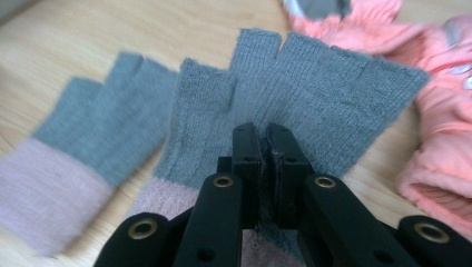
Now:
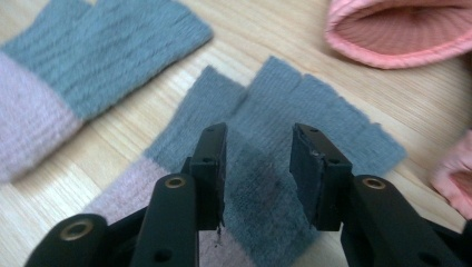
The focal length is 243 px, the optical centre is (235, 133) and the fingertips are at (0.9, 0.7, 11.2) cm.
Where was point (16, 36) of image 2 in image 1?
[43, 122]
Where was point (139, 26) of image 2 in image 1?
[146, 97]
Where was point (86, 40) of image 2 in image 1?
[105, 117]
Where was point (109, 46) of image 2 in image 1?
[125, 119]
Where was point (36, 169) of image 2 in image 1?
[81, 237]
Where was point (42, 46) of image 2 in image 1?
[68, 128]
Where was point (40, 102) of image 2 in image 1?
[79, 179]
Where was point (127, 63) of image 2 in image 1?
[143, 133]
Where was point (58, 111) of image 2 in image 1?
[95, 184]
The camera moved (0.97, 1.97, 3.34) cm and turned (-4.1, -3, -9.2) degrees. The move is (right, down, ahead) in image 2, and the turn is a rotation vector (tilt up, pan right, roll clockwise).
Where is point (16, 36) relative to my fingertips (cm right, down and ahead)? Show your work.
Same point in image 1: (43, 122)
Lens distortion: small
With the camera's turn undone = (43, 122) rotated by (4.1, 3, 9.2) degrees = (66, 77)
Shift in x = 66 - 16 = 50 px
Pixels from centre = 66 - 235 = -169 px
Depth = (focal length * move right - pixels from centre * move ahead) / shift = (243 * 0.97 - (-169) * 3.34) / 50 = (235.71 - (-564.46)) / 50 = 800.17 / 50 = 16.0 cm
Right of the camera ≈ -14.6 cm
Down from the camera ≈ -6.5 cm
Offset = (right, down, depth) - fingertips = (-14.6, -6.5, 16.0) - (0.9, 0.7, 11.2) = (-15.5, -7.2, 4.8) cm
Between the fingers? no
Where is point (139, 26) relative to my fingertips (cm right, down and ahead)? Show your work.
Same point in image 1: (146, 97)
Lens distortion: small
With the camera's turn undone = (146, 97) rotated by (4.1, 3, 9.2) degrees = (167, 67)
Shift in y = 67 - 26 = 41 px
Pixels from centre = 67 - 133 = -66 px
Depth = (focal length * move down - pixels from centre * move ahead) / shift = (243 * 1.97 - (-66) * 3.34) / 41 = (478.71 - (-220.44)) / 41 = 699.15 / 41 = 17.1 cm
Right of the camera = (x - centre x) * depth / focal length = (139 - 235) * 17.1 / 243 = -6.8 cm
Down from the camera = (y - centre y) * depth / focal length = (26 - 133) * 17.1 / 243 = -7.5 cm
Offset = (right, down, depth) - fingertips = (-6.8, -7.5, 17.1) - (0.9, 0.7, 11.2) = (-7.7, -8.2, 5.9) cm
Between the fingers? no
